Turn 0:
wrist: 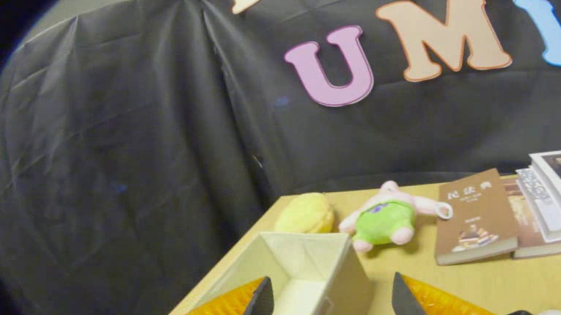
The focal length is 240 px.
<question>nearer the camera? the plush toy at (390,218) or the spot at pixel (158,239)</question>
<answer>plush toy at (390,218)</answer>
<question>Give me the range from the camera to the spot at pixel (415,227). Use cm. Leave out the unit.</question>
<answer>46.2</answer>
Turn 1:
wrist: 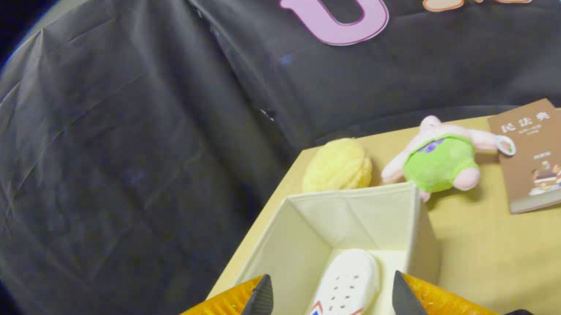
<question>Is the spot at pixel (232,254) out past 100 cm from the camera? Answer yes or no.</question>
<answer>No</answer>
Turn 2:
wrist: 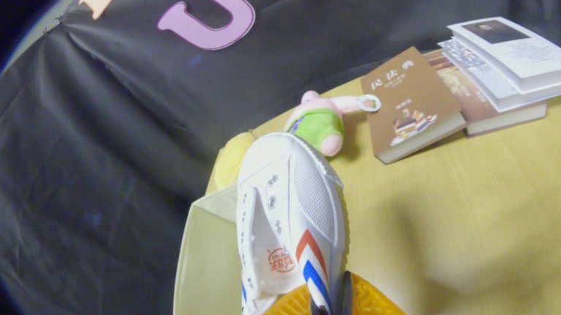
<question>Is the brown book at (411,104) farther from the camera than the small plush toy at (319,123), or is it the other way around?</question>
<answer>small plush toy</answer>
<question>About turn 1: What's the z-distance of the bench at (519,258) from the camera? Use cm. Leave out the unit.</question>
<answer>17.6</answer>
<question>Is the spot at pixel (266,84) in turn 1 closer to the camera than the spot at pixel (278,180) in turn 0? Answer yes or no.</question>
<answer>Yes</answer>
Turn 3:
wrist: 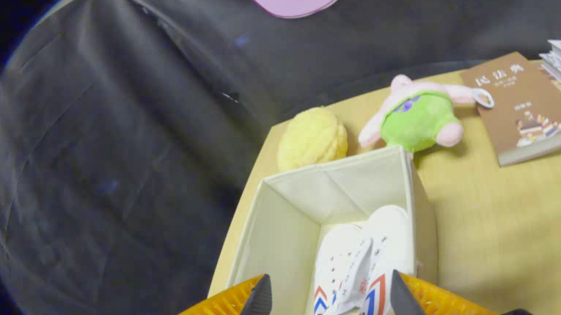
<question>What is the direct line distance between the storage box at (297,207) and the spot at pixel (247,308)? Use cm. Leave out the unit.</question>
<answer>27.1</answer>
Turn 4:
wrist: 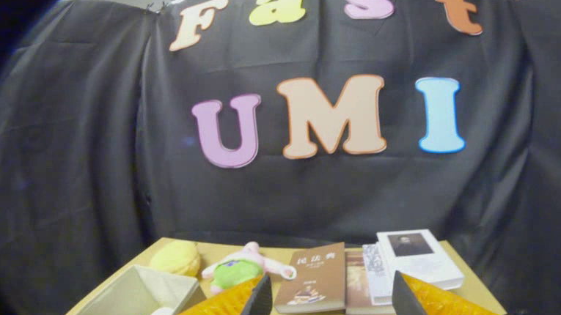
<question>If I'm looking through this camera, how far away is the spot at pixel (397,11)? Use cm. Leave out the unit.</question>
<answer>70.7</answer>
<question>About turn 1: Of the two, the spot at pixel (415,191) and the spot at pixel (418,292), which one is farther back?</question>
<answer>spot at pixel (415,191)</answer>
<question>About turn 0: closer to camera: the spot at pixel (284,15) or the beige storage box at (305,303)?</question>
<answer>beige storage box at (305,303)</answer>
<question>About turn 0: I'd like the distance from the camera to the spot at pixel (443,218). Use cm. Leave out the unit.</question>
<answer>41.0</answer>
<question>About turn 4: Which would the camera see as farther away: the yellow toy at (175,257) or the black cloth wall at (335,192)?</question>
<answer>black cloth wall</answer>
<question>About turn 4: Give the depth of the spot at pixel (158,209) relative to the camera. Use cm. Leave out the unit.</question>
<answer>106.0</answer>
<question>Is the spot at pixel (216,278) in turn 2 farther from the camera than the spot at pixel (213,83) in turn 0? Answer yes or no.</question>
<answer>No</answer>
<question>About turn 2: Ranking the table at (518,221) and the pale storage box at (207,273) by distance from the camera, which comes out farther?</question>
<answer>pale storage box</answer>
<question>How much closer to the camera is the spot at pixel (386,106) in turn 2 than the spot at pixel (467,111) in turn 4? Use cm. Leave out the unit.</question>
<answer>24.7</answer>
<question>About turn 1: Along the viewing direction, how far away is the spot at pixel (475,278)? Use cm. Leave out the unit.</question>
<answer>20.5</answer>
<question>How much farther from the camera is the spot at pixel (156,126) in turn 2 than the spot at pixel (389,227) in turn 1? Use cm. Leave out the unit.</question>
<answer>66.5</answer>
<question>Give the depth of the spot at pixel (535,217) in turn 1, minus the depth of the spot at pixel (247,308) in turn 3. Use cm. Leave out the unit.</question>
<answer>10.3</answer>
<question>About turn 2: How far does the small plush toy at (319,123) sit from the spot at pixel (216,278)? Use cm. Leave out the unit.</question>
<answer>37.8</answer>
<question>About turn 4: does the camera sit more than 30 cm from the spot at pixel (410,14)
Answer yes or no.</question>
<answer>Yes</answer>
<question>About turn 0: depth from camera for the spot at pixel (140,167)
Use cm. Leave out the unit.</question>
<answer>73.7</answer>
